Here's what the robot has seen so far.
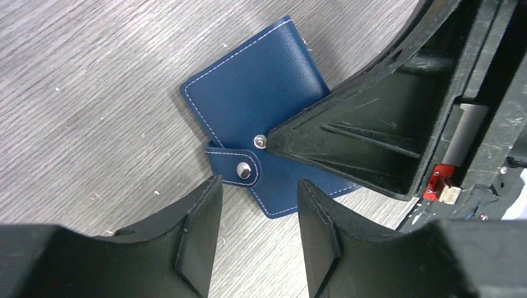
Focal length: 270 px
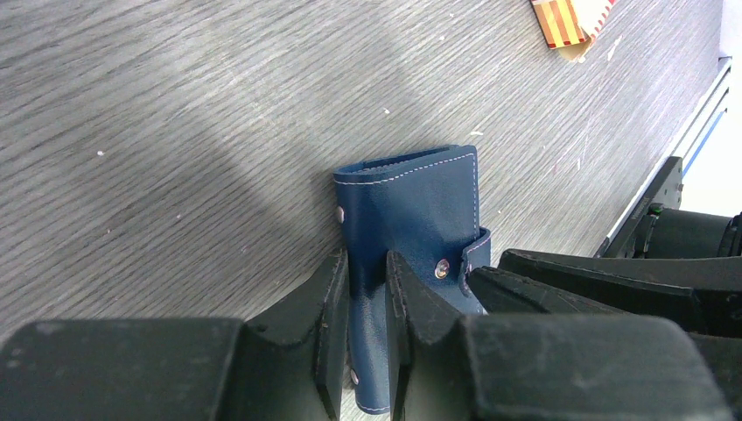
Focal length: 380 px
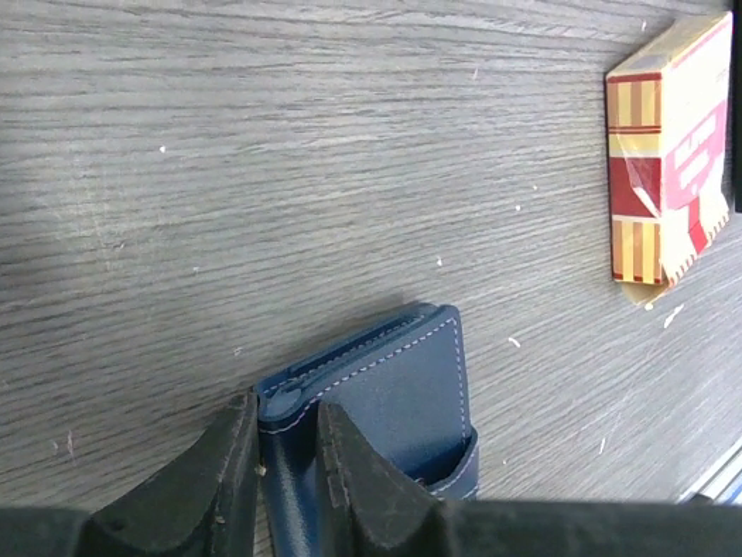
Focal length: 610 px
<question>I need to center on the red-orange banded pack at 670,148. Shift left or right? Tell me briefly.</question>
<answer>Confirmed: right.</answer>
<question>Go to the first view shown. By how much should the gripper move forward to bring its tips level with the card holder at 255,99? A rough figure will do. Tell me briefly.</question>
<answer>About 4 cm, forward only.</answer>
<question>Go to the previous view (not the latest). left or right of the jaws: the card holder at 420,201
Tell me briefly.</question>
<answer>Right, no doubt.</answer>
